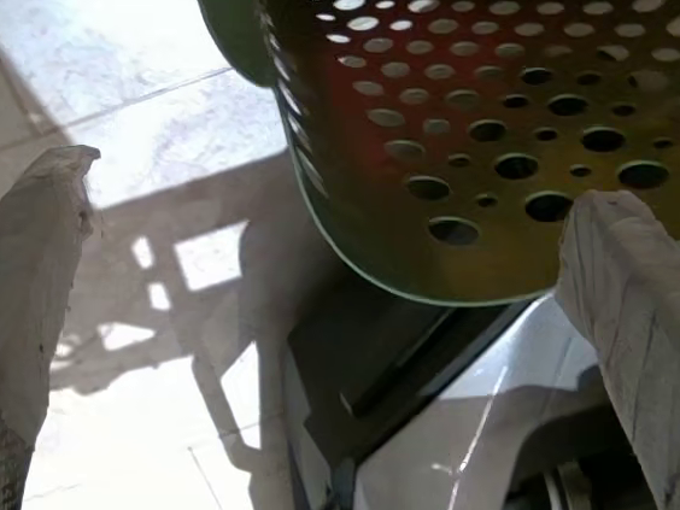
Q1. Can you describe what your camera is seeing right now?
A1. Part of a basket full of holes is at the upper right, above a dark object. Bright sunlight falls on a light tiled floor and casts strong shadows across it. Your two gripper fingers, covered in a pale wrapping, come in from the left and right edges.

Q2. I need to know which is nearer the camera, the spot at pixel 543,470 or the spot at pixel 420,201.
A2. The spot at pixel 420,201.

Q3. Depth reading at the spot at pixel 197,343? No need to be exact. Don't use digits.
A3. Sixty-eight centimetres.

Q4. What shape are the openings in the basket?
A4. They are rounded, looking like circles or ovals.

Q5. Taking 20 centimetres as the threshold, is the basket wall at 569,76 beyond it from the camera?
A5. Yes.

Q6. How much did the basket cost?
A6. Can't tell from a photo.

